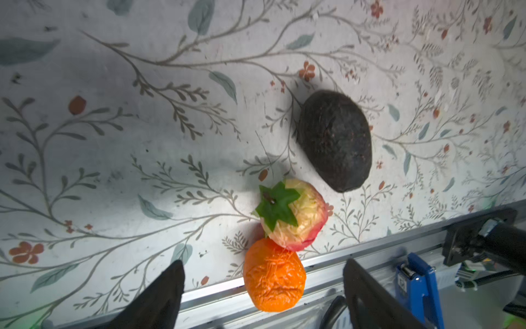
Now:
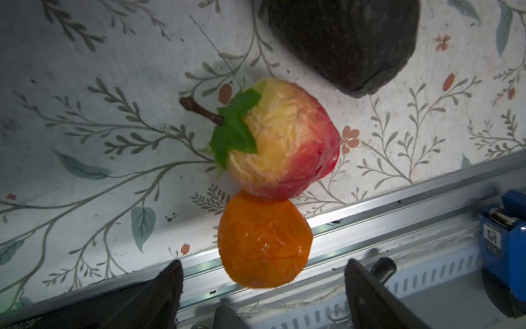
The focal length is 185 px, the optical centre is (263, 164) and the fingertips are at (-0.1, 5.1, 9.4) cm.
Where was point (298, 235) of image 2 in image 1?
[299, 274]
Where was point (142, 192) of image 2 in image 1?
[189, 233]
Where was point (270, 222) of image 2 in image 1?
[286, 264]
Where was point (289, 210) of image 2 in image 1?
[294, 257]
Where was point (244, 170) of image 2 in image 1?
[283, 233]
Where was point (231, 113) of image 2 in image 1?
[281, 200]
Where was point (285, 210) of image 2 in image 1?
[293, 257]
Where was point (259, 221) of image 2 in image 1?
[279, 262]
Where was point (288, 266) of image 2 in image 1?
[293, 295]
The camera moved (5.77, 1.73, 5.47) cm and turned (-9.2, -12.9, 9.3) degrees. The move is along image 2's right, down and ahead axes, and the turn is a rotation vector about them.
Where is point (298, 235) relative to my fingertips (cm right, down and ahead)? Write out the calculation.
Same point in image 1: (299, 274)
Lens distortion: small
Corrected for the turn = (299, 274) rotated by (9.2, 12.9, -9.3) degrees = (356, 234)
Shift in x = 356 - 298 = 58 px
Pixels from centre = 356 - 263 = 93 px
Depth = (focal length × move right - pixels from centre × move ahead) / shift = (185 × 5.77 - 93 × 5.47) / 58 = (1067.45 - 508.71) / 58 = 558.74 / 58 = 9.6 cm
Right of the camera ≈ 1.9 cm
Down from the camera ≈ 3.5 cm
From the fingertips = (right, down, depth) - fingertips = (1.9, 3.5, 9.6) - (-0.1, 5.1, 9.4) = (2.0, -1.6, 0.2) cm
Between the fingers? maybe
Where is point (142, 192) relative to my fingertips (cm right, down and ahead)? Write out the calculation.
Same point in image 1: (189, 233)
Lens distortion: small
Corrected for the turn = (189, 233) rotated by (9.2, 12.9, -9.3) degrees = (245, 205)
Shift in x = 245 - 142 = 103 px
Pixels from centre = 245 - 263 = -18 px
Depth = (focal length × move right - pixels from centre × move ahead) / shift = (185 × 5.77 - (-18) × 5.47) / 103 = (1067.45 - (-98.46)) / 103 = 1165.91 / 103 = 11.3 cm
Right of the camera = (x - centre x) × depth / focal length = (142 - 263) × 11.3 / 185 = -7.4 cm
Down from the camera = (y - centre y) × depth / focal length = (192 - 164) × 11.3 / 185 = 1.7 cm
From the fingertips = (right, down, depth) - fingertips = (-7.4, 1.7, 11.3) - (-0.1, 5.1, 9.4) = (-7.3, -3.4, 1.9) cm
Between the fingers? no
